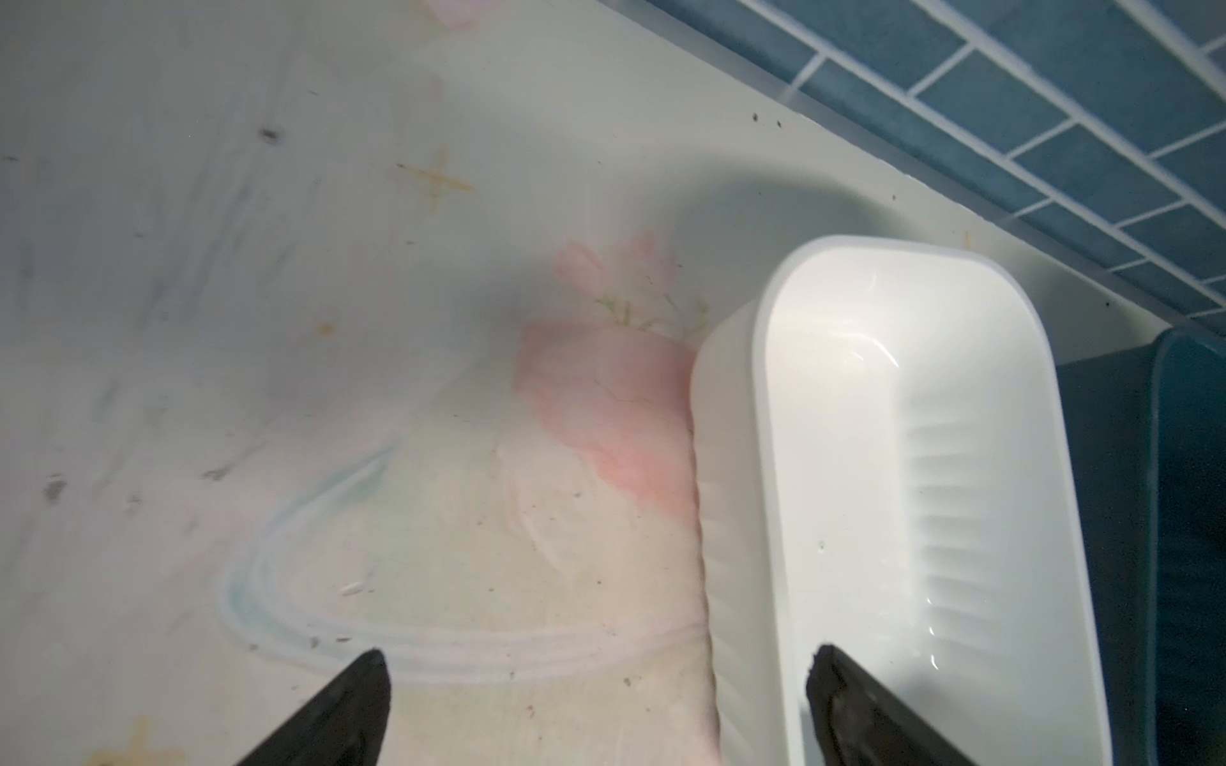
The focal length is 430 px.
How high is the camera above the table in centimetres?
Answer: 18.5 cm
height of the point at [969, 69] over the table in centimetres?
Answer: 3.0 cm
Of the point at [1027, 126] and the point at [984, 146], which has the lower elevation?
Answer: the point at [984, 146]
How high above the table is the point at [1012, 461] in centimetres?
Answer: 4.1 cm
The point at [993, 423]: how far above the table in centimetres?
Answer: 3.7 cm
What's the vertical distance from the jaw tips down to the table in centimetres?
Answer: 9.0 cm
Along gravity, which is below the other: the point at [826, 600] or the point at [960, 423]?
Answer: the point at [826, 600]
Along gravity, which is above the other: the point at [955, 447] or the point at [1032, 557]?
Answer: the point at [1032, 557]
